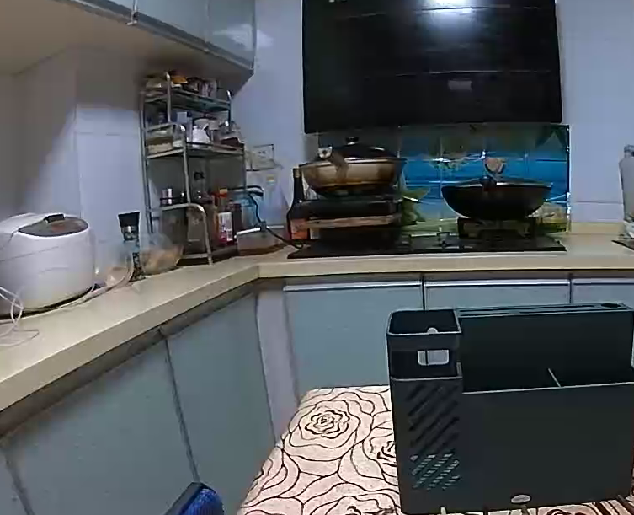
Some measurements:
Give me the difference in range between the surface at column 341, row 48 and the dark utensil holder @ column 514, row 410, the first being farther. 51.3 inches
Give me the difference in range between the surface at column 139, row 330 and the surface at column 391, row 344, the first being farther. 18.9 inches
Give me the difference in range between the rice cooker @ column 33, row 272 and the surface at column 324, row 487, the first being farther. 21.9 inches
